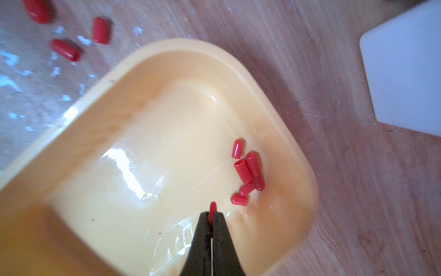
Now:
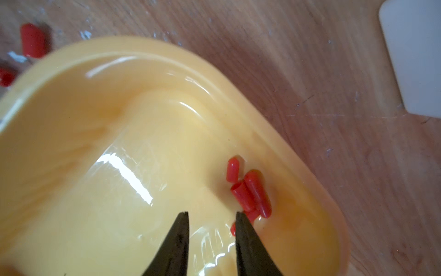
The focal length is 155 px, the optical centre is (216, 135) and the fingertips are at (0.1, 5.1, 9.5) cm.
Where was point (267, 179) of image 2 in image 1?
[263, 160]
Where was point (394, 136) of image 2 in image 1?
[366, 139]
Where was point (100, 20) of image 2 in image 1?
[150, 20]
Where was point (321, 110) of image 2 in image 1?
[310, 110]
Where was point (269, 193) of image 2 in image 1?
[263, 171]
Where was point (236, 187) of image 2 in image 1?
[239, 163]
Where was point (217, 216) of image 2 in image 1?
[220, 185]
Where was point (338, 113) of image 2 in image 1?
[323, 115]
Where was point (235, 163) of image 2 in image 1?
[240, 144]
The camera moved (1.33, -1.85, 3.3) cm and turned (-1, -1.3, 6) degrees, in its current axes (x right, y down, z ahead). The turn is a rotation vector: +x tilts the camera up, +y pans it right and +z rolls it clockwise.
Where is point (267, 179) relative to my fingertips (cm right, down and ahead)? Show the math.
Same point in image 1: (263, 160)
Lens distortion: small
With the camera's turn undone = (263, 160) rotated by (1, 1.3, -6) degrees = (269, 152)
Shift in y = 152 - 179 = -27 px
Pixels from centre = 152 - 135 = 17 px
Depth = (focal length * move down - pixels from centre * move ahead) / shift = (155 * (-1.85) - 17 * 3.3) / (-27) = (-286.75 - 56.1) / (-27) = -342.85 / (-27) = 12.7 cm
Right of the camera: about 4.2 cm
Down from the camera: about 3.4 cm
Offset = (right, down, depth) - fingertips = (4.2, 3.4, 12.7) - (0.1, 5.1, 9.5) = (4.1, -1.7, 3.2) cm
Between the fingers? no
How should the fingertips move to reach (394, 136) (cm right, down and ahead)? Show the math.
Same point in image 1: (366, 139)
Lens distortion: small
With the camera's turn undone = (366, 139) rotated by (1, 1.3, -6) degrees = (372, 120)
Shift in x = 372 - 394 = -22 px
Pixels from centre = 372 - 216 = 156 px
Depth = (focal length * move right - pixels from centre * move ahead) / shift = (155 * 1.33 - 156 * 3.3) / (-22) = (206.15 - 514.8) / (-22) = -308.65 / (-22) = 14.0 cm
Right of the camera: about 16.2 cm
Down from the camera: about 0.2 cm
Offset = (right, down, depth) - fingertips = (16.2, 0.2, 14.0) - (0.1, 5.1, 9.5) = (16.1, -4.9, 4.5) cm
Between the fingers? no
